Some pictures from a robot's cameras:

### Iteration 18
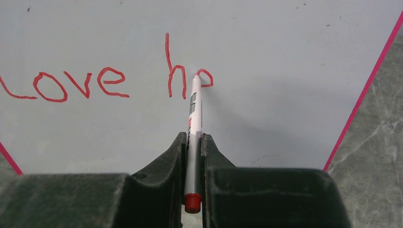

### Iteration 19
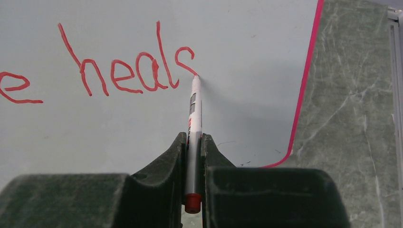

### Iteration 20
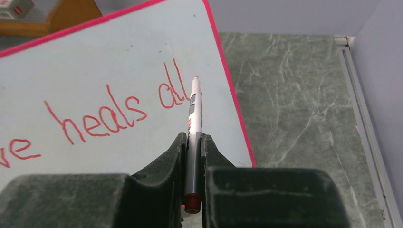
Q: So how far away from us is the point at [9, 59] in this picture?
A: The range from the camera to the point at [9, 59] is 8.5 inches.
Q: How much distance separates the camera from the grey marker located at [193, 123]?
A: From the viewpoint of this photo, the grey marker located at [193, 123] is 6.0 inches away.
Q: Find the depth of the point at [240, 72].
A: Seen from the camera, the point at [240, 72] lies at a depth of 20.0 inches.
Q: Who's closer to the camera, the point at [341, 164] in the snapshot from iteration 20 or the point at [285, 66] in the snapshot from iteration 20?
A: Comparing the point at [341, 164] in the snapshot from iteration 20 with the point at [285, 66] in the snapshot from iteration 20, the nearer to the camera is the point at [341, 164] in the snapshot from iteration 20.
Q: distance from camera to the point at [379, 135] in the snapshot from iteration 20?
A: Seen from the camera, the point at [379, 135] in the snapshot from iteration 20 lies at a depth of 17.3 inches.
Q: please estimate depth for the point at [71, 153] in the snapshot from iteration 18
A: Seen from the camera, the point at [71, 153] in the snapshot from iteration 18 lies at a depth of 9.5 inches.
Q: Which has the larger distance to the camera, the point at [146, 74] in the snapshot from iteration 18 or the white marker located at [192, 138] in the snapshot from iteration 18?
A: Given the point at [146, 74] in the snapshot from iteration 18 and the white marker located at [192, 138] in the snapshot from iteration 18, the farther one from the lens is the point at [146, 74] in the snapshot from iteration 18.
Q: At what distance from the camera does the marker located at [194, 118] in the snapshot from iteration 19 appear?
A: The z-distance from the camera to the marker located at [194, 118] in the snapshot from iteration 19 is 6.1 inches.
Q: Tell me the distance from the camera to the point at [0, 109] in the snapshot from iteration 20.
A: Looking through the camera, the point at [0, 109] in the snapshot from iteration 20 is about 9.0 inches away.
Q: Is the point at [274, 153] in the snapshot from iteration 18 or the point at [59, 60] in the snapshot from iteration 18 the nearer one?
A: Of the point at [274, 153] in the snapshot from iteration 18 and the point at [59, 60] in the snapshot from iteration 18, the shallower in depth is the point at [59, 60] in the snapshot from iteration 18.
